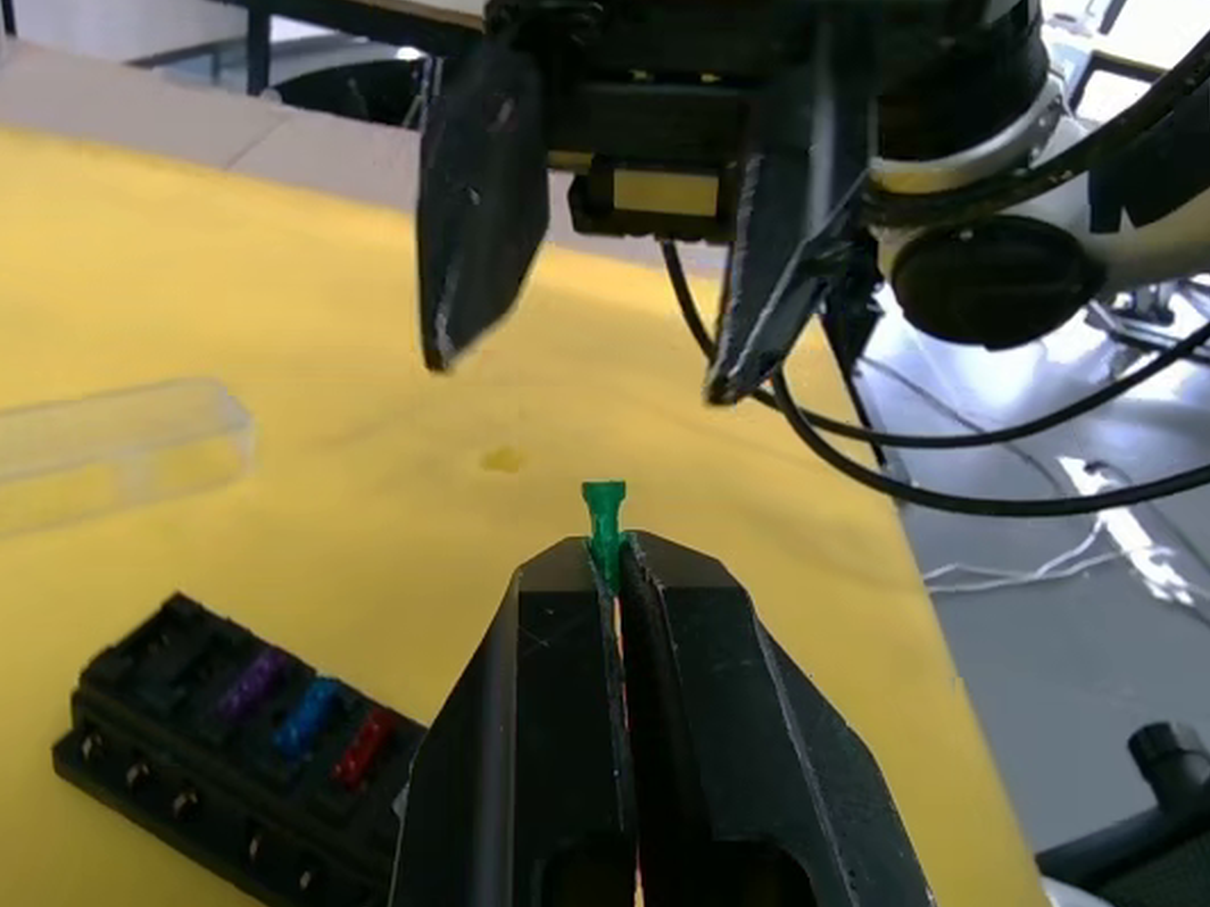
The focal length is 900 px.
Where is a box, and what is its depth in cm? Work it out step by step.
Location: (249, 760)
Endpoints: (200, 862), (318, 672)
Span in pixels = √((318 − 200)² + (862 − 672)²) = 224 px
Physical span ≈ 4.7 cm
Distance from the camera = focal length × physical span / span in pixels = 900 × 4.7 / 224 = 18.9 cm
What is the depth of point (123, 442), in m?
0.300
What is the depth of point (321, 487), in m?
0.310
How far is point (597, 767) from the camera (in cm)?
6.1
